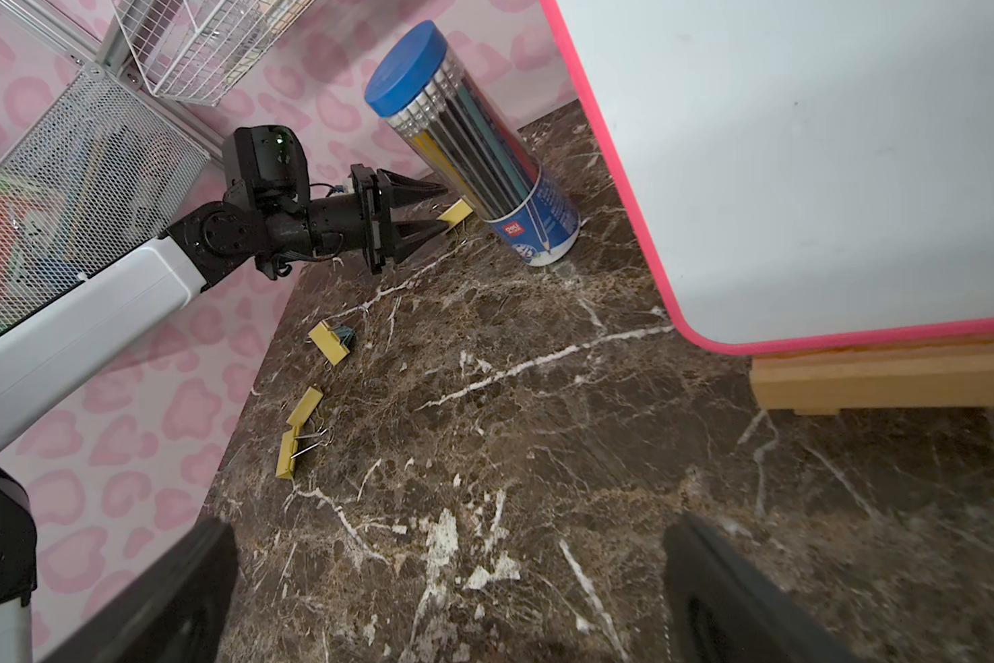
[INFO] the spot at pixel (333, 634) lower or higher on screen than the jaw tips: Lower.
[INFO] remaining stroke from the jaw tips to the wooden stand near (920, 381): 0.078m.
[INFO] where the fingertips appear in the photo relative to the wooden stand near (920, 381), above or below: Below.
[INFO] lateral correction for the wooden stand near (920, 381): Right.
